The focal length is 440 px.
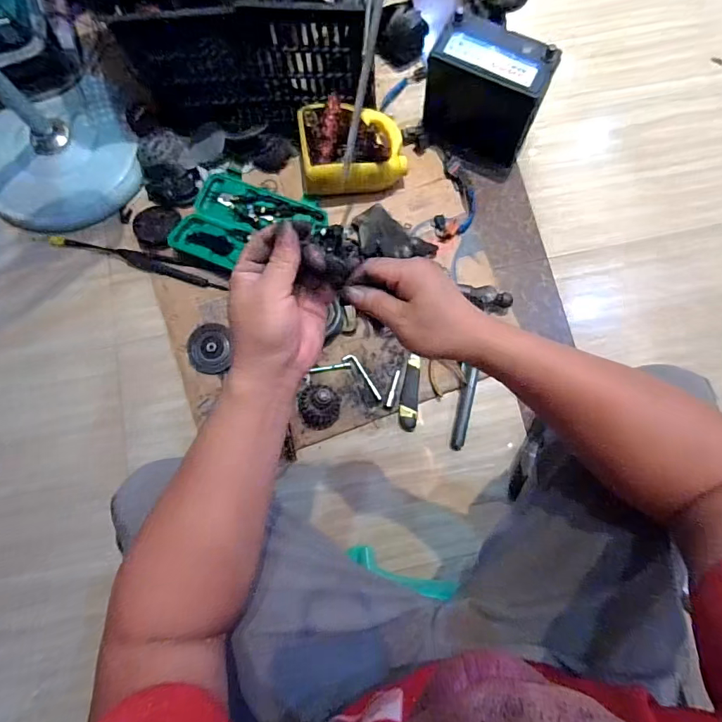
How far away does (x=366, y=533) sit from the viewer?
85.6 cm

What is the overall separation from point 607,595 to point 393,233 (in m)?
0.755

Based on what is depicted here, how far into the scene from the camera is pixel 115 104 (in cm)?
106.9

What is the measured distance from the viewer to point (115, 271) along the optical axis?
3.326 feet

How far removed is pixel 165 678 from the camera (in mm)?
308

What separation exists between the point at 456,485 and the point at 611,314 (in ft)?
1.670

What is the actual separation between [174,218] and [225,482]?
83.9 centimetres

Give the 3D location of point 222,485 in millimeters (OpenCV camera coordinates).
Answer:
(-103, 93, 330)

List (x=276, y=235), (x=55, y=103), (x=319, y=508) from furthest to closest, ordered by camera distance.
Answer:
(x=55, y=103) > (x=319, y=508) > (x=276, y=235)

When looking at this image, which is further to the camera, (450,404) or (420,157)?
(420,157)

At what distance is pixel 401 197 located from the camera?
0.999 metres

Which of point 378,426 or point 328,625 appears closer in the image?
point 328,625

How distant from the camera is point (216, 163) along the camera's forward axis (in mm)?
1055

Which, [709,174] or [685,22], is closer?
[709,174]

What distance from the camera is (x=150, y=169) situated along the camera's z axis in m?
1.012

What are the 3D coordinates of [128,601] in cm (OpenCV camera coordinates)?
(-16.5, 17.2, 31.9)

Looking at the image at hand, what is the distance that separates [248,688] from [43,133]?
116.7 centimetres

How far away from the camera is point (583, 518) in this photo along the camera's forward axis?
421 millimetres

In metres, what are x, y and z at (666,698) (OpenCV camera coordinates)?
(0.268, 0.295, 0.364)

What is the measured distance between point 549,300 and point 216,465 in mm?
831

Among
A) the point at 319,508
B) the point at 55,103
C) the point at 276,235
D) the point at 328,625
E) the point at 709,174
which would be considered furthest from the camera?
the point at 55,103

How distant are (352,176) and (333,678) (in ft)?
2.814

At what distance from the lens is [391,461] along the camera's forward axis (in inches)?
34.45
